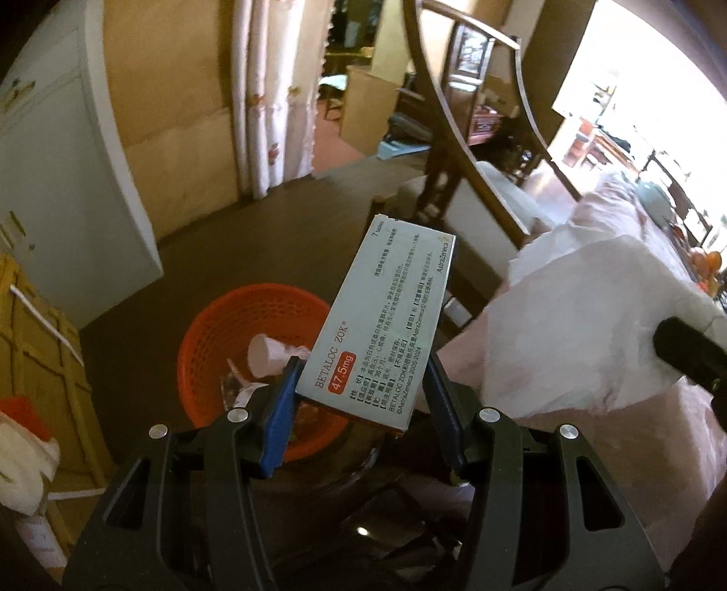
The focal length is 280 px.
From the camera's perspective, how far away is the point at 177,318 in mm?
839

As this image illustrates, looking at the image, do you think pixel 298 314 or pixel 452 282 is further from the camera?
pixel 452 282

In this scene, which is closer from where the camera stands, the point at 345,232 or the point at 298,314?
the point at 298,314

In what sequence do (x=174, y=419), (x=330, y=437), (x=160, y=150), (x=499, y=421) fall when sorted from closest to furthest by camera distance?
(x=499, y=421)
(x=330, y=437)
(x=174, y=419)
(x=160, y=150)

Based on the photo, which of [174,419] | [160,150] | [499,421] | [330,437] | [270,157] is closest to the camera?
[499,421]

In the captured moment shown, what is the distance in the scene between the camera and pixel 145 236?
78.1 centimetres

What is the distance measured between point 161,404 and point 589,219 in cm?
107.5

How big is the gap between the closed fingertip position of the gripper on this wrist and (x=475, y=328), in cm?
21.3

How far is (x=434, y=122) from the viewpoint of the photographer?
442mm

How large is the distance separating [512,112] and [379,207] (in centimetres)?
193.3

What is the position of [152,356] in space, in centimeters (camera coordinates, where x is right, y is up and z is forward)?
(-71.6, -22.4, 73.2)

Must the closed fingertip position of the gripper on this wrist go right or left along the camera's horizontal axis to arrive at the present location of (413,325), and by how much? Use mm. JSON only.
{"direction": "right", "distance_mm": 21}

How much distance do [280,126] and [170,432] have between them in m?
1.51

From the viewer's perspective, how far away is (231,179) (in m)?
1.25

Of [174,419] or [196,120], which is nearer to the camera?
[174,419]

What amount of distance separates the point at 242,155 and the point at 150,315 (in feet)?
2.84

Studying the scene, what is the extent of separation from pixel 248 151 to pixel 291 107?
12.90 inches

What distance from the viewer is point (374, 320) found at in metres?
0.12

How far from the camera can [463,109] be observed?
2.071ft

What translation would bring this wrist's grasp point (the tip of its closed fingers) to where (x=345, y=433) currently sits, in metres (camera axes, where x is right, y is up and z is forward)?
(-0.031, -0.205, 0.294)

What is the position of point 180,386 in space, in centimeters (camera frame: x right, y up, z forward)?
(-19.8, -10.3, 24.1)

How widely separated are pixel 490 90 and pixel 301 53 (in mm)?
1586

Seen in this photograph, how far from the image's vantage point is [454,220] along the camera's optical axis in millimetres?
590

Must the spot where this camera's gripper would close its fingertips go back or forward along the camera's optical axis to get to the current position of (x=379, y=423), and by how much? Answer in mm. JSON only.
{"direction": "back", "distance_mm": 37}

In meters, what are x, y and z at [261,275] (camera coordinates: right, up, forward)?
(-0.406, 0.061, 1.062)

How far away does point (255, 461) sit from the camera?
0.06 m

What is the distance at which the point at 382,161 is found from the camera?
176.2cm
